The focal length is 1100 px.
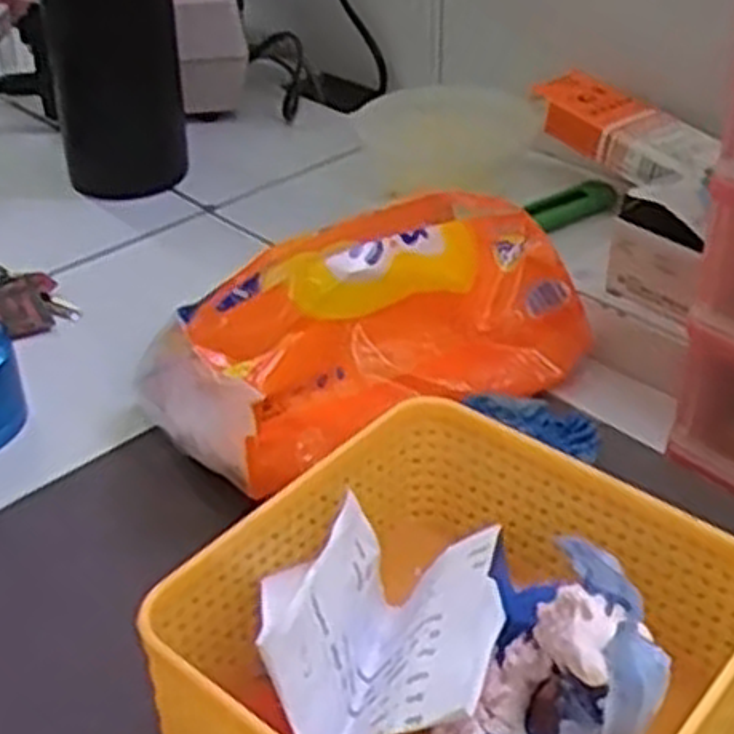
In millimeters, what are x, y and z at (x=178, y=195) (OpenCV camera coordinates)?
(-110, -99, 632)

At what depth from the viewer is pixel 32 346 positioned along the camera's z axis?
499 mm

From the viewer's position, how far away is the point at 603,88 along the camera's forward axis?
0.603 meters

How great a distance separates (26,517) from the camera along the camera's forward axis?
41.7 centimetres

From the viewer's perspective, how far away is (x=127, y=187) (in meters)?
0.617

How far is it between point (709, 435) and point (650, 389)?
5.5cm

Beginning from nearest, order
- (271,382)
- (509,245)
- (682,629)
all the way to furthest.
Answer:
(682,629)
(271,382)
(509,245)

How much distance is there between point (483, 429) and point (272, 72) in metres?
0.464

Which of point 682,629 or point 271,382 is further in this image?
point 271,382

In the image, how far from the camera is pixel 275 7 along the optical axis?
78.0cm

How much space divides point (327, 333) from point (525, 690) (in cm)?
15.8

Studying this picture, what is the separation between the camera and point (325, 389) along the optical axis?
41.5 centimetres

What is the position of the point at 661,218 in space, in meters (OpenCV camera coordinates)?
(0.120, -0.061, 0.448)

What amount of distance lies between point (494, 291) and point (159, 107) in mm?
257

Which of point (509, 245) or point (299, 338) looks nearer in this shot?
point (299, 338)

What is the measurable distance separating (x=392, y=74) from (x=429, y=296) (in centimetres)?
34.9

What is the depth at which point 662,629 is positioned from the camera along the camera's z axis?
340 millimetres

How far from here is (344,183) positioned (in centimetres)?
64.9

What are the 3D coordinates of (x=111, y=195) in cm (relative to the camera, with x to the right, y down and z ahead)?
(-14.5, -9.7, 61.9)

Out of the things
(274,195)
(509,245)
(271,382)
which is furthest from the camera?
(274,195)

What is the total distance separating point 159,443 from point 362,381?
0.294 feet

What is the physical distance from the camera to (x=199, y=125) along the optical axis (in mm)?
669
